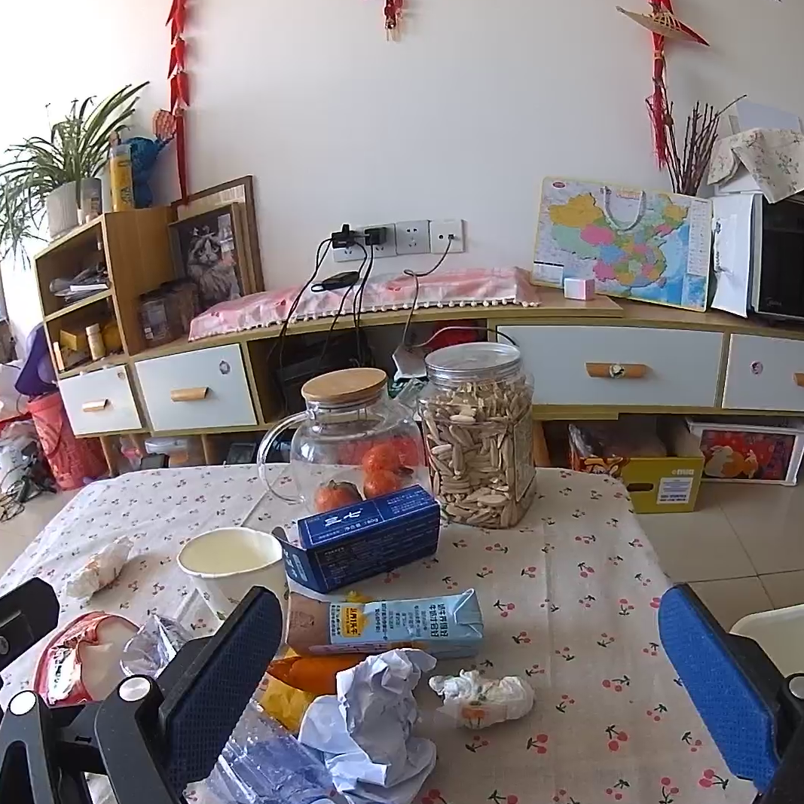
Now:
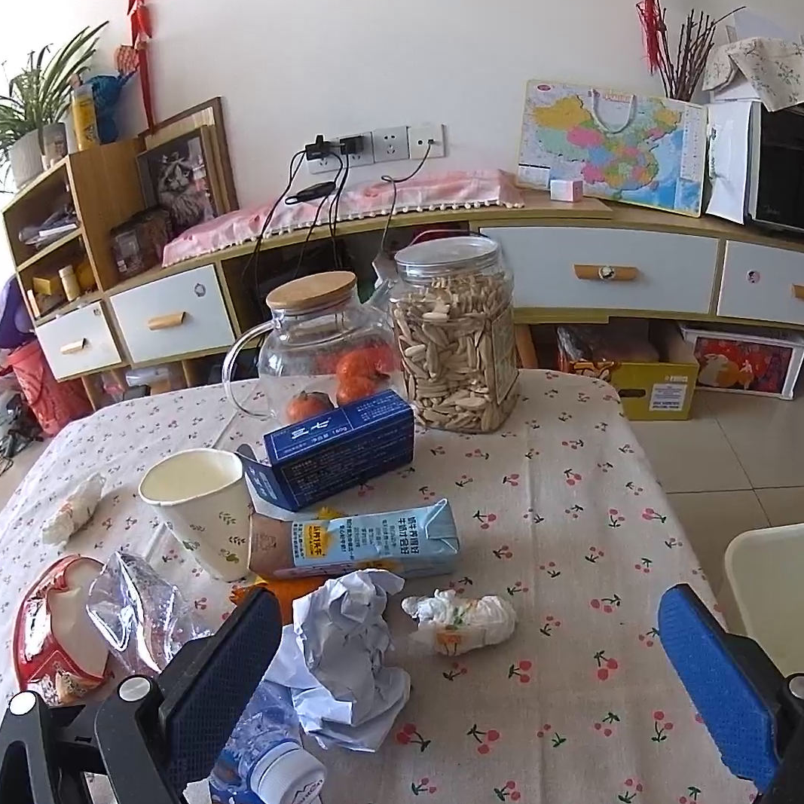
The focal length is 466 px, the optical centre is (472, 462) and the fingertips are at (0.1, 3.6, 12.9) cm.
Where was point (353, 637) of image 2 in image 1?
[390, 708]
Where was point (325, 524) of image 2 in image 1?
[361, 607]
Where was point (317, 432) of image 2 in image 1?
[350, 522]
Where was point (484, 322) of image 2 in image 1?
[507, 425]
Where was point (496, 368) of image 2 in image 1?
[517, 468]
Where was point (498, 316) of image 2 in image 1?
[519, 419]
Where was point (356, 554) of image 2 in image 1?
[390, 635]
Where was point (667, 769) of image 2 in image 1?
out of view
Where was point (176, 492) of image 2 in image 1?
[214, 566]
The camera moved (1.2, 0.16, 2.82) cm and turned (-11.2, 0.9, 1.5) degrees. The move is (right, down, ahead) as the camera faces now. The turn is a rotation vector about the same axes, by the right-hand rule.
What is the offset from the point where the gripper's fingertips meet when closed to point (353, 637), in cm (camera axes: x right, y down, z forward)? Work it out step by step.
Match in image 1: (390, 708)
Lens distortion: large, but it mostly cancels out here
With the camera's turn undone = (390, 708) rotated by (11.2, -0.9, -1.5) degrees = (394, 604)
Parallax in x = 394 - 353 = 41 px
Pixels from centre = 394 - 472 = -78 px
Depth = (focal length × move right - pixels from centre × move ahead) / parallax = (466 × 1.2 - (-78) × 2.82) / 41 = (559.2 - (-219.96)) / 41 = 779.16 / 41 = 19.0 cm
Right of the camera ≈ -5.3 cm
Down from the camera ≈ 7.7 cm
From the fingertips = (right, down, depth) - fingertips = (-5.3, 7.7, 19.0) - (0.1, 3.6, 12.9) = (-5.4, 4.1, 6.1) cm
Between the fingers? no
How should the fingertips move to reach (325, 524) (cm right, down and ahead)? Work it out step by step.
Match in image 1: (361, 607)
Lens distortion: small
With the camera's turn undone = (361, 607) rotated by (11.2, -0.9, -1.5) degrees = (360, 515)
Parallax in x = 360 - 325 = 35 px
Pixels from centre = 360 - 472 = -112 px
Depth = (focal length × move right - pixels from centre × move ahead) / parallax = (466 × 1.2 - (-112) × 2.82) / 35 = (559.2 - (-315.84)) / 35 = 875.04 / 35 = 25.0 cm
Right of the camera ≈ -8.2 cm
Down from the camera ≈ 3.5 cm
From the fingertips = (right, down, depth) - fingertips = (-8.2, 3.5, 25.0) - (0.1, 3.6, 12.9) = (-8.3, -0.1, 12.1) cm
Between the fingers? no
